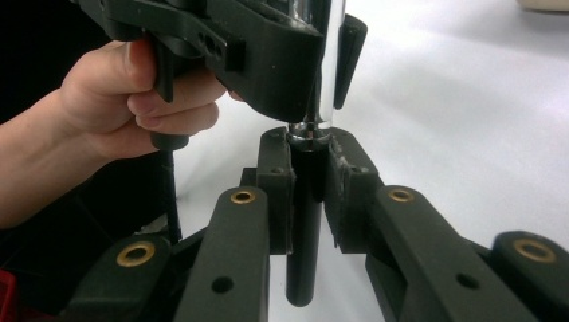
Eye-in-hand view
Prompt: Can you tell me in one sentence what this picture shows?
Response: A black gripper's jaws close around a dark rod with a shiny metal upper part, while a person's hand at the left holds a black device with a trigger above a white surface.

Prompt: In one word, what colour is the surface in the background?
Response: White

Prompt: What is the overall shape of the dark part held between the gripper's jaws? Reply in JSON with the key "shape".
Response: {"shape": "cylindrical"}

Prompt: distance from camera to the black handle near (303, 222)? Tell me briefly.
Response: The depth is 10.1 cm.

